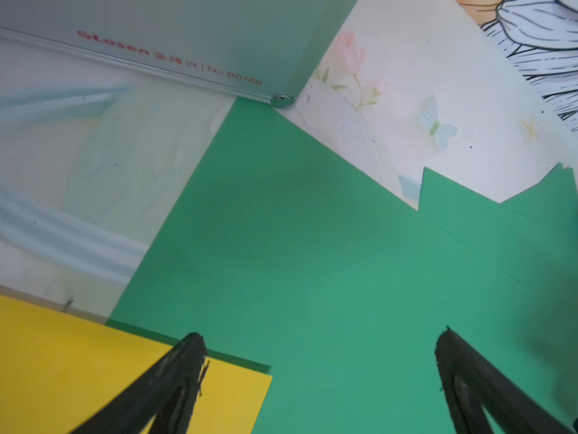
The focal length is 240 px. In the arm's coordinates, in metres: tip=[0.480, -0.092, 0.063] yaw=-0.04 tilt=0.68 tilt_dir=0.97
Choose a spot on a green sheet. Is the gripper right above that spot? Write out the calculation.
Green sheet: pixel (320, 282)
Where the gripper would land: (289, 311)
Error right in the image ~ 0.020 m
Error up in the image ~ 0.014 m
Image right, in the arm's axes = (cos(yaw), sin(yaw)) = (cos(-0.04), sin(-0.04)) = (0.999, -0.040)
Image up, in the arm's axes = (-sin(yaw), cos(yaw)) = (0.040, 0.999)
Move = error right * image right + error up * image up = 0.020 * (0.999, -0.040) + 0.014 * (0.040, 0.999) = (0.021, 0.013) m
Target = tip + move = (0.480, -0.092) + (0.021, 0.013) = (0.501, -0.079) m
Length of the move = sqrt(0.021**2 + 0.013**2) = 0.025 m
Lined up (within 0.02 m)? 0.025 >= 0.02, so no
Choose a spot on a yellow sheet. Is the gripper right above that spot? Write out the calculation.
Yellow sheet: pixel (60, 362)
Where the gripper would land: (289, 311)
Error right in the image ~ -0.098 m
Error up in the image ~ -0.008 m
Image right, in the arm's axes = (cos(yaw), sin(yaw)) = (cos(-0.04), sin(-0.04)) = (0.999, -0.040)
Image up, in the arm's axes = (-sin(yaw), cos(yaw)) = (0.040, 0.999)
Move = error right * image right + error up * image up = -0.098 * (0.999, -0.040) + (-0.008) * (0.040, 0.999) = (-0.098, -0.004) m
Target = tip + move = (0.480, -0.092) + (-0.098, -0.004) = (0.382, -0.096) m
Length of the move = sqrt((-0.098)**2 + (-0.004)**2) = 0.098 m
Lined up (within 0.02 m)? 0.098 >= 0.02, so no
